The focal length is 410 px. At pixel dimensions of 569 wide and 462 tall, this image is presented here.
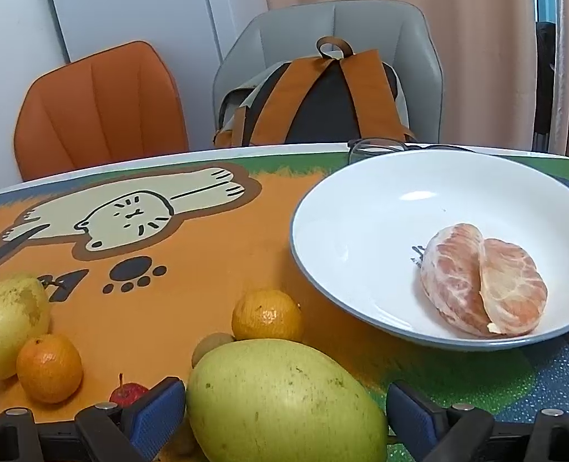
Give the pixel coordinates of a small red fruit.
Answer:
[127,393]

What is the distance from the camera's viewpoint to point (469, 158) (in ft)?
1.001

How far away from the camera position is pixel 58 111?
0.981 meters

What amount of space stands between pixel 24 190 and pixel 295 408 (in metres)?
0.635

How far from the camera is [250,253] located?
1.003 feet

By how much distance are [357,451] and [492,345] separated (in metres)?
0.081

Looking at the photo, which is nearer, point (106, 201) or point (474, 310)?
point (474, 310)

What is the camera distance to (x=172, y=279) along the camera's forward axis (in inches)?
11.62

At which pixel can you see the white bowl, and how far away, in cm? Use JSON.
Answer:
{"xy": [382, 181], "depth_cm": 30.9}

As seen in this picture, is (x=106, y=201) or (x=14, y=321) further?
(x=106, y=201)

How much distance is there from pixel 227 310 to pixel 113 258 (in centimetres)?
13.8

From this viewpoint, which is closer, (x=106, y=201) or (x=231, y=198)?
(x=231, y=198)

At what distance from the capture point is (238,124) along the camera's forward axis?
72.1cm

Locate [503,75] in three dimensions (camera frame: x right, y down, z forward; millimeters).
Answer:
(777, -586, 1266)

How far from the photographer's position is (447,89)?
1354 mm

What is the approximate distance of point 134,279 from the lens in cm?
30.2

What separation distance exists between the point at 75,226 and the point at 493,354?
40.6cm

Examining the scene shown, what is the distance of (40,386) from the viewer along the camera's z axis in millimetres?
193

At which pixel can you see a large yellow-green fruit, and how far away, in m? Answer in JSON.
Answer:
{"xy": [286, 419], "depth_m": 0.109}

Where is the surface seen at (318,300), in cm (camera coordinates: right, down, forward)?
(2.1, 4.2, 25.0)

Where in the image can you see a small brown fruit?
[209,345]
